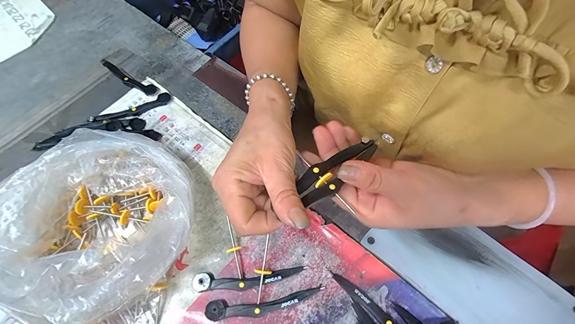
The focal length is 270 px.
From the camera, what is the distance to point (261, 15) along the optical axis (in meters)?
0.33

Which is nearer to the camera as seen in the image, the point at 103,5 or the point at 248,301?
the point at 248,301

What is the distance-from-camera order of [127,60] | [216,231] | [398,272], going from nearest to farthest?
[398,272]
[216,231]
[127,60]

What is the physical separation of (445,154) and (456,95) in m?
0.05

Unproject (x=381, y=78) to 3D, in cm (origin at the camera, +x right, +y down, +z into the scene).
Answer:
(8.1, -7.1, 22.9)

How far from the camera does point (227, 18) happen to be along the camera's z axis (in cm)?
65.1

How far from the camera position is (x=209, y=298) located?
273 millimetres

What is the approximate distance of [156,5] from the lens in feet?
2.27

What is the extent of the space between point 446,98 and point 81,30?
54.4 centimetres

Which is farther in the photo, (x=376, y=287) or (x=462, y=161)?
(x=376, y=287)

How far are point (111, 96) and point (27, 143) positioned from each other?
11.9 cm

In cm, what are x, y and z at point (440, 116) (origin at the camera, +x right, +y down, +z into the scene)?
(12.3, -3.7, 21.5)

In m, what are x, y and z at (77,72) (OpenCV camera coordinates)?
(-0.316, -0.135, 0.402)

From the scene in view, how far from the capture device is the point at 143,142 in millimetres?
296

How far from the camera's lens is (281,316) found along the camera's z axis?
0.866 ft

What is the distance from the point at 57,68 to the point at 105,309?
1.229ft

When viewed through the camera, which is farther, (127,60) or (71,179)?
(127,60)

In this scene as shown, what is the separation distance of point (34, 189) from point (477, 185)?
41.9cm

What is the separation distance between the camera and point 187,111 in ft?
1.20

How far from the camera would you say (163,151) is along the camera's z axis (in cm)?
29.7

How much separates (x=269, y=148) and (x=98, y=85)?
333mm

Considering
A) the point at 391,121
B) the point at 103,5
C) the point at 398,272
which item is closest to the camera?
the point at 391,121

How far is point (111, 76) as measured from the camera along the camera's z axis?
396 mm
